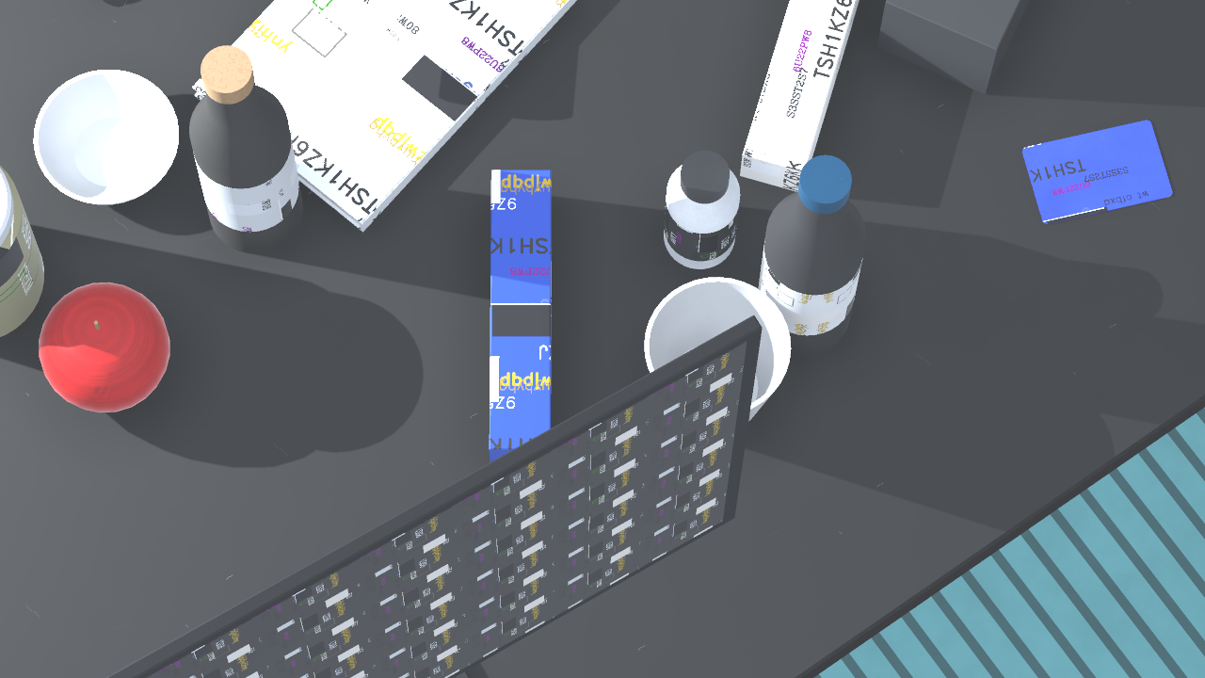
* **distance from camera to the box @ (520,308):** 2.4 metres.
* **distance from camera to the bottle @ (814,256):** 2.3 metres.
* **distance from camera to point (40,72):** 2.5 metres.
